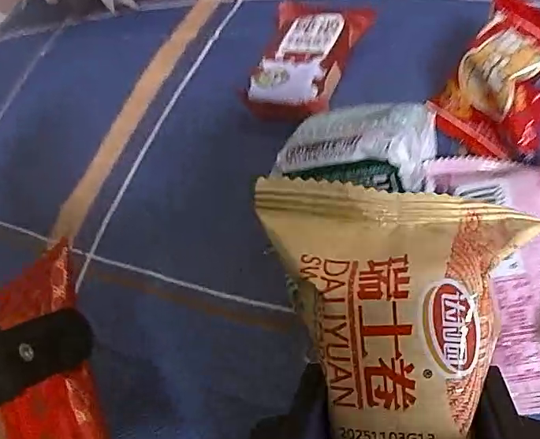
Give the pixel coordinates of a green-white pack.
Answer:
(359, 147)

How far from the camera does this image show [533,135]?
0.187 metres

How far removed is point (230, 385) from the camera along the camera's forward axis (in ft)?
0.667

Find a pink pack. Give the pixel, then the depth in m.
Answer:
[526, 292], 0.144 m

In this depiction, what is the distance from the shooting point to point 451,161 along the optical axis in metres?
0.189

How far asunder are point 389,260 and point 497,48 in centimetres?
13.9

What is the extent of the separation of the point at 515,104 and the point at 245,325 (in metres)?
0.153

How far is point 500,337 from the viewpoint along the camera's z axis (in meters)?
0.143

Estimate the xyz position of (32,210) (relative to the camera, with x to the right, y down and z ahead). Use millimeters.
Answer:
(-172, -8, 318)

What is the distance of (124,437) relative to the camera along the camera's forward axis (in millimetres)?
210

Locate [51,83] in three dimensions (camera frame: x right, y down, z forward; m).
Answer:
(-0.205, -0.122, 0.401)

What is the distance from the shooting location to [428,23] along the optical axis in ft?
0.885

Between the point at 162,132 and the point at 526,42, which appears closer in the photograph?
the point at 526,42

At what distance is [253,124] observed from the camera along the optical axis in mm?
274

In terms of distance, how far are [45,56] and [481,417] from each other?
0.496 m

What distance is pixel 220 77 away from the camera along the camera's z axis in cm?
30.7

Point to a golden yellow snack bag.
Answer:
(396, 325)

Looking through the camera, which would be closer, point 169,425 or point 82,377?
point 82,377

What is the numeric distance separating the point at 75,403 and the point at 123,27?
34.6cm

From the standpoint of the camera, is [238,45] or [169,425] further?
[238,45]
